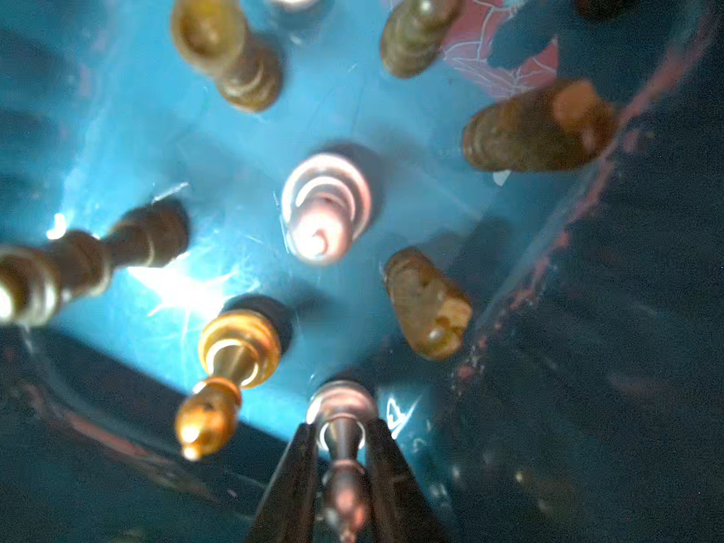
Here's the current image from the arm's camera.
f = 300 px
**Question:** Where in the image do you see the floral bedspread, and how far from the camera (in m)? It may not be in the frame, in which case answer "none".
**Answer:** none

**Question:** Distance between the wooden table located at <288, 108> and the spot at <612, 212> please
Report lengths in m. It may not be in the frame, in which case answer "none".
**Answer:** none

**Question:** What's the 3D distance the spot at <202, 360> to the box floor located at <150, 140>, in m? It may not be in the frame, in which case answer "none".
**Answer:** 0.061 meters

